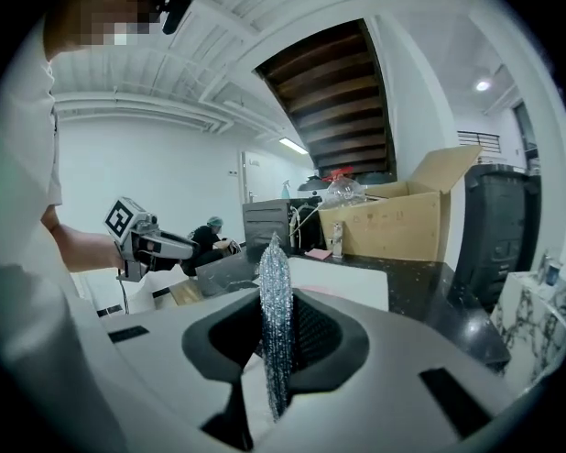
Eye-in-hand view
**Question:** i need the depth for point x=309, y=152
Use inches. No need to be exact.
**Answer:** 86

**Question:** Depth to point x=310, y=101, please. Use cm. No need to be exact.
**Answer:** 136

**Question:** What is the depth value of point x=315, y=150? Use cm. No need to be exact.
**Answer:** 213

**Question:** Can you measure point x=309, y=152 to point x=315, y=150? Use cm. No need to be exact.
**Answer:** 11

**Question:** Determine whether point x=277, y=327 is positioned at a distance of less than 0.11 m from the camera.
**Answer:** Yes.

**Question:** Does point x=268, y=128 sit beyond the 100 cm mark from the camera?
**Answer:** Yes.

